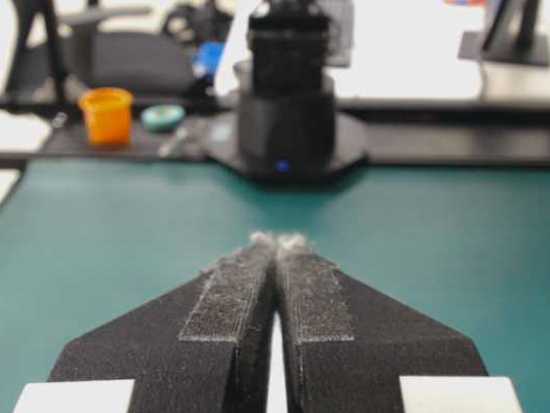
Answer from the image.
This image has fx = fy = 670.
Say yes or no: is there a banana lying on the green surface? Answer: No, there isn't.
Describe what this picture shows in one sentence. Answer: Two dark gripper fingers reach over an empty green work surface, with a black device on a round base, an orange container and other blurry items in the background.
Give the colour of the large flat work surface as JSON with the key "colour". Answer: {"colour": "green"}
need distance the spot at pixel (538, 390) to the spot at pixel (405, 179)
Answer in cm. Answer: 35.5 cm.
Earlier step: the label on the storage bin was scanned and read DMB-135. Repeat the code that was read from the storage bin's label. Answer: DMB-135
